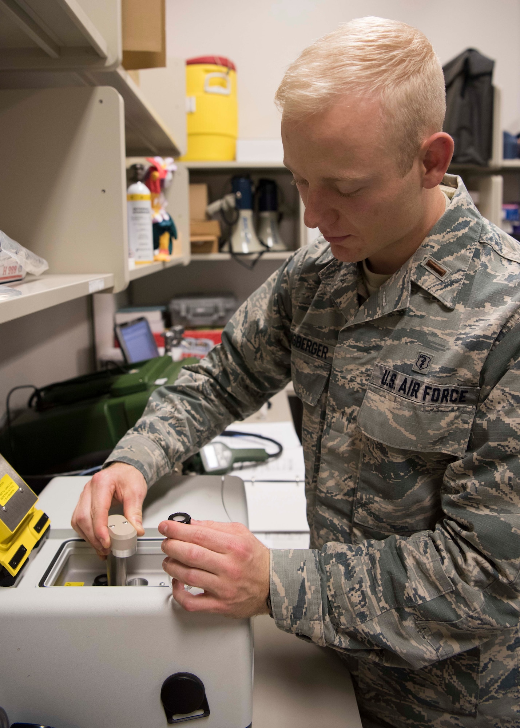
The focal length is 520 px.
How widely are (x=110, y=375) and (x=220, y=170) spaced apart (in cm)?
172

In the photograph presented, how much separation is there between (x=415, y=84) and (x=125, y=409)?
868 millimetres

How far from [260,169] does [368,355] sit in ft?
7.17

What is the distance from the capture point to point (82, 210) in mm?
984

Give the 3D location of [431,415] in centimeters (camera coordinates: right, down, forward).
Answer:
(23, 7, 69)

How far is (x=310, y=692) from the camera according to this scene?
2.39 ft

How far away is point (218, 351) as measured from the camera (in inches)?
39.4

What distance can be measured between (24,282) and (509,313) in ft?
2.27

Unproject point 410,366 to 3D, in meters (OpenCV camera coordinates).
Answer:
(0.20, 0.00, 0.71)

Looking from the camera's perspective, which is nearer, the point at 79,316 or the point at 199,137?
the point at 79,316

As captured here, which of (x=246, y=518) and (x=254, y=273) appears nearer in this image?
(x=246, y=518)

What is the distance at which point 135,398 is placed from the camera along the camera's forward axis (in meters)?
1.20

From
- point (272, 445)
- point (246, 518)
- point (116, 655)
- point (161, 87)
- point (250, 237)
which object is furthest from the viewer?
point (250, 237)

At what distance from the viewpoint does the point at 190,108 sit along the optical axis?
245 centimetres

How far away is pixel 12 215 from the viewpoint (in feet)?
3.17

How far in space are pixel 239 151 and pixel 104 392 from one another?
1723mm

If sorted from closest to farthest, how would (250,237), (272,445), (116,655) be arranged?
1. (116,655)
2. (272,445)
3. (250,237)

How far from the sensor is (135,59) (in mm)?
1216

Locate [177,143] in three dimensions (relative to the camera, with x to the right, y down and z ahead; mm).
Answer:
(-320, -856, 2025)

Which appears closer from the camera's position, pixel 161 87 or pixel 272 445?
pixel 272 445

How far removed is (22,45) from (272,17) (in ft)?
7.71

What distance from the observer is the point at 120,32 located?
0.89 m

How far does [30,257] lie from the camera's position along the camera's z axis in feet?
2.63
